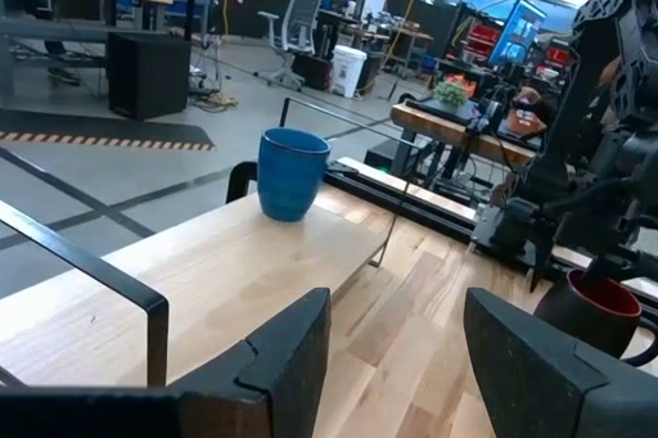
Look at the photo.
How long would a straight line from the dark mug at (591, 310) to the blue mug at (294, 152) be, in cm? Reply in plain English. The segment joining the dark mug at (591, 310) and the blue mug at (294, 152) has a length of 37.0 cm.
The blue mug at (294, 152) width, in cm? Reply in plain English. The span of the blue mug at (294, 152) from edge to edge is 7.7 cm.
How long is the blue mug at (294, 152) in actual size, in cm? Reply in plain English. The longest side of the blue mug at (294, 152) is approximately 12.0 cm.
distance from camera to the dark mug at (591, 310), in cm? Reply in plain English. The estimated depth of the dark mug at (591, 310) from the camera is 43.8 cm.
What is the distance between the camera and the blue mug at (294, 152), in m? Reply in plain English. From where the picture was taken, the blue mug at (294, 152) is about 0.486 m away.
